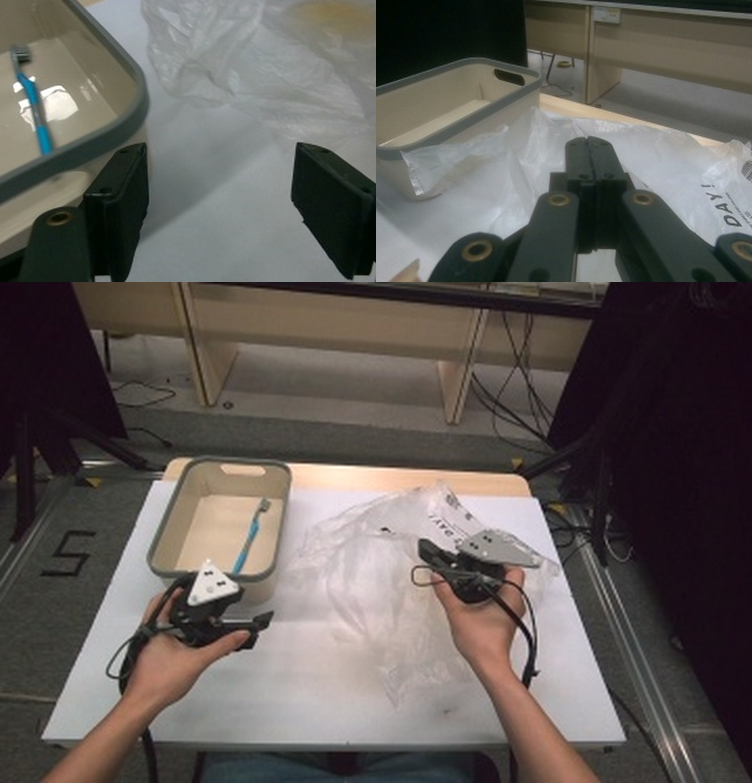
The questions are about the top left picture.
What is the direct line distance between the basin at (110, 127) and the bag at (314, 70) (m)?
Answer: Roughly 0.229 m.
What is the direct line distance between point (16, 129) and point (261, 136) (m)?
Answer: Roughly 0.216 m.
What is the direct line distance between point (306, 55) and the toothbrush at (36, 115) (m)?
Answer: Roughly 0.272 m.
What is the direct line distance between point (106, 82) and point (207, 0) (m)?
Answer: Roughly 0.214 m.
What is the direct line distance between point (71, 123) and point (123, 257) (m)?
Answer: Roughly 0.211 m.
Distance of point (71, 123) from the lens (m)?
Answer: Looks like 0.258 m.
